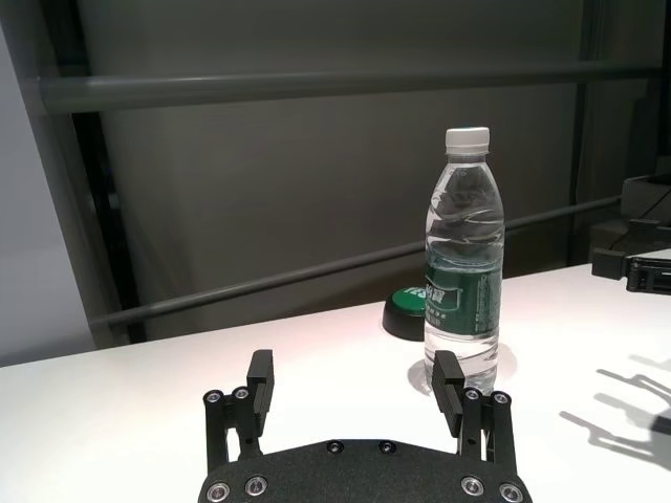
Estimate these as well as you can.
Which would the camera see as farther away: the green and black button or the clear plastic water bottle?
I'd go with the green and black button.
